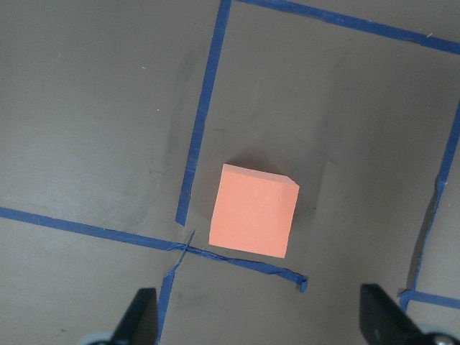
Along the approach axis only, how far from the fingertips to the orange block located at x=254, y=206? 0.102 m.
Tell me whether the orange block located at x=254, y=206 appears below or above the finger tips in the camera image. Above.
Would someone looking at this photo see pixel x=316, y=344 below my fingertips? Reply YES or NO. YES.
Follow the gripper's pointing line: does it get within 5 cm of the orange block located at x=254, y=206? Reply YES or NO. YES
